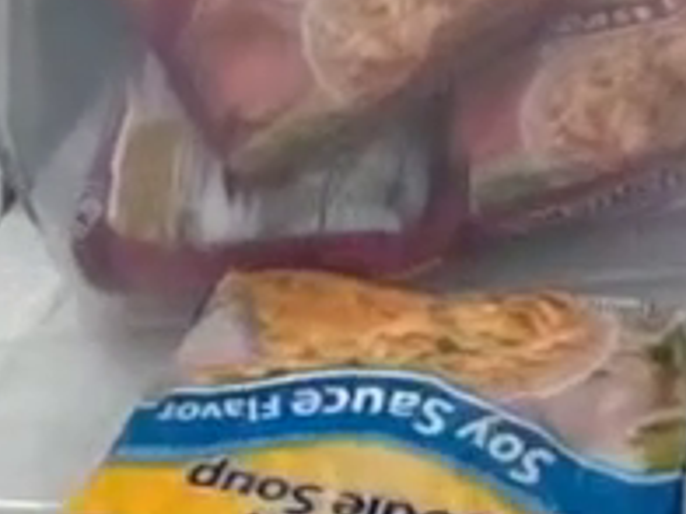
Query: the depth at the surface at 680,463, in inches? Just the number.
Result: 7.8
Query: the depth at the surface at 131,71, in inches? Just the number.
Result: 10.5
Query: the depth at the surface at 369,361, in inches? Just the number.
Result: 9.1
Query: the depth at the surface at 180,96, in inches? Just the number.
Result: 10.7
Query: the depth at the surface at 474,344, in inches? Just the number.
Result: 9.2
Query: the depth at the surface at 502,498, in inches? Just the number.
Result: 7.8
